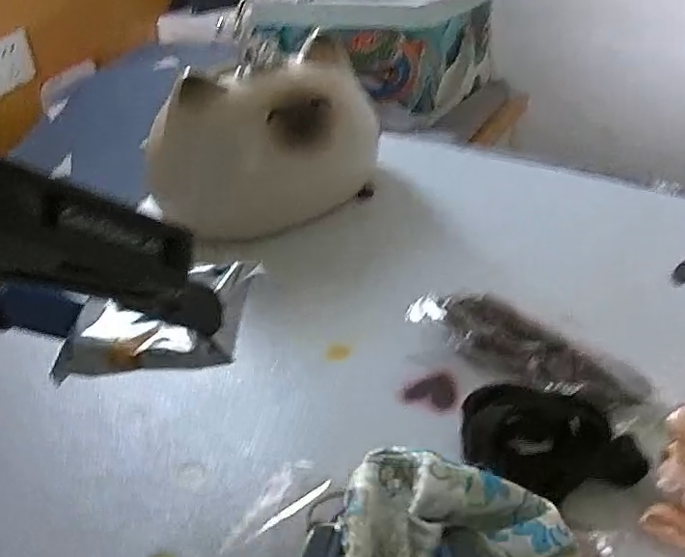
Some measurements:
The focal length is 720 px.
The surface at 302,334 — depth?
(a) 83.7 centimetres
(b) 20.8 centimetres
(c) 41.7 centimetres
(c) 41.7 centimetres

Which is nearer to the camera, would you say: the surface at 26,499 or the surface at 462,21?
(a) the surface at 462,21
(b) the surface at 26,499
(b) the surface at 26,499

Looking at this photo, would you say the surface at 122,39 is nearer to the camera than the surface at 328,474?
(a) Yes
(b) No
(b) No

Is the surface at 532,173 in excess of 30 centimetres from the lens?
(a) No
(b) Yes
(b) Yes

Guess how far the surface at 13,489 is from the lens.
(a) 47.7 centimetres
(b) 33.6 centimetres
(b) 33.6 centimetres

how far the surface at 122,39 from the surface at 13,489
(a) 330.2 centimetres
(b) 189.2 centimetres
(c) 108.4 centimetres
(c) 108.4 centimetres

